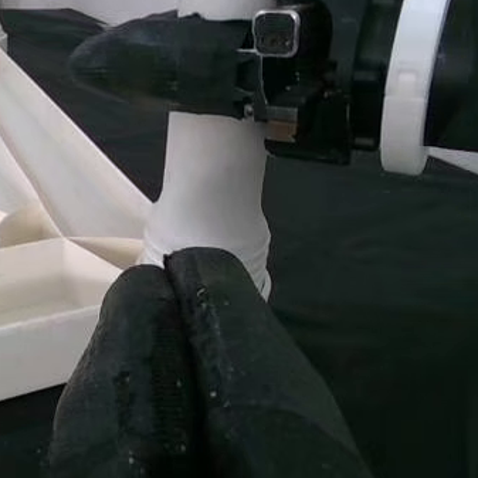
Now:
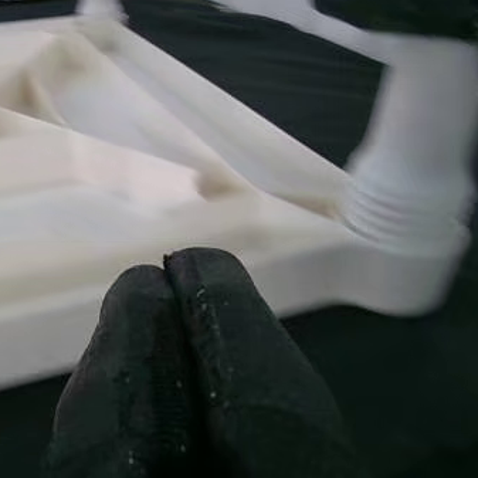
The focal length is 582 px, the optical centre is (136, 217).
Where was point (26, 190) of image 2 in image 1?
out of view
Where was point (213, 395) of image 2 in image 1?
on the gripper
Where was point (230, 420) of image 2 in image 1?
on the gripper
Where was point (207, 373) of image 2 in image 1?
on the gripper
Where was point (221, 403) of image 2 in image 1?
on the gripper
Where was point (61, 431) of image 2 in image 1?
on the gripper
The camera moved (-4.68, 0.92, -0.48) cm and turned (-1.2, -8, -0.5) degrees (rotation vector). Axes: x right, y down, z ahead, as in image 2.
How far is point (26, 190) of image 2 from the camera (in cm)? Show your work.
In image 1: out of view, so can't triangulate
Estimated depth ~ 32.1 cm
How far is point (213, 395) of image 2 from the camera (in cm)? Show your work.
In image 1: it moves with the camera, so can't triangulate
Estimated depth ~ 6.4 cm
